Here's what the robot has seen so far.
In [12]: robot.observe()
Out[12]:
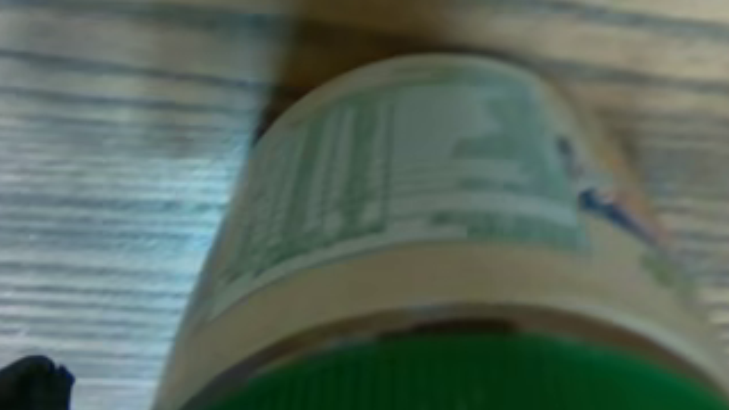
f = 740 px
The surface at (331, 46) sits 112 mm from the camera.
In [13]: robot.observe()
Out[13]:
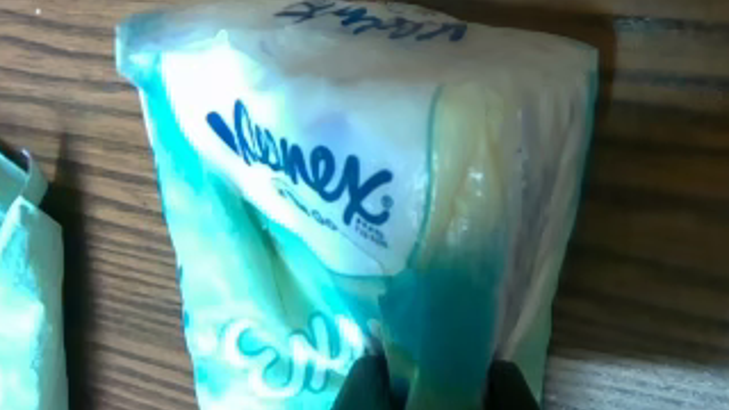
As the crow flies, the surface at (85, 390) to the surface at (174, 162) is 89 mm.
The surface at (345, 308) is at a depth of 79 mm.
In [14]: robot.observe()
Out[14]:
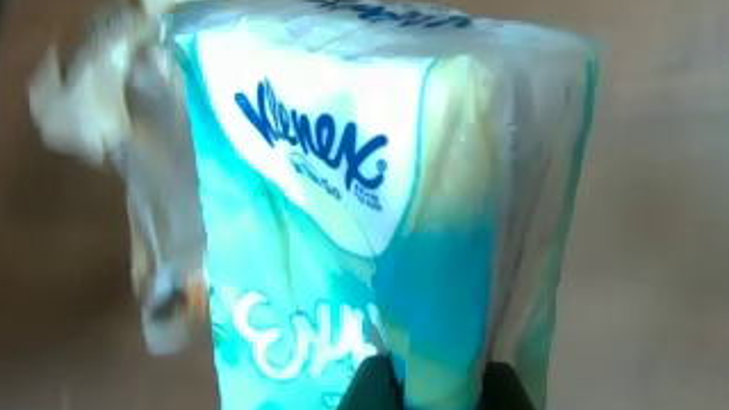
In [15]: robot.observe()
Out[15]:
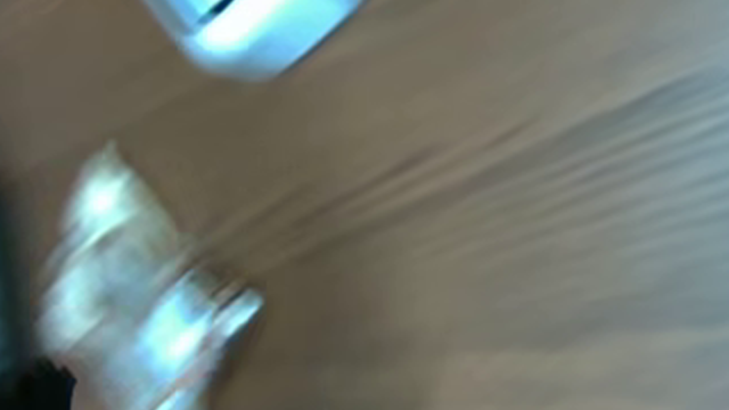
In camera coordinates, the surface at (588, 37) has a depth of 356 mm.
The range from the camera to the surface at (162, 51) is 574 mm.
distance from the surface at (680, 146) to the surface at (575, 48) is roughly 72 mm
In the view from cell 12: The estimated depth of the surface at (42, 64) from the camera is 116 mm.
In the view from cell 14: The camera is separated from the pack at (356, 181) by 74 mm.
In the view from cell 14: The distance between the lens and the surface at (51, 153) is 498 mm.
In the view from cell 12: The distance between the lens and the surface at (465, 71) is 103 mm.
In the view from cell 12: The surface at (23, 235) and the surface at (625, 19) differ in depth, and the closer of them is the surface at (625, 19).
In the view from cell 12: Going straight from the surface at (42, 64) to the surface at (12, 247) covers 36 mm.
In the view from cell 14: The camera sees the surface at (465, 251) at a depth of 69 mm.
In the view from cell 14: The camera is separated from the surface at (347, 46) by 74 mm.
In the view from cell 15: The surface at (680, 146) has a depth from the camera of 335 mm.
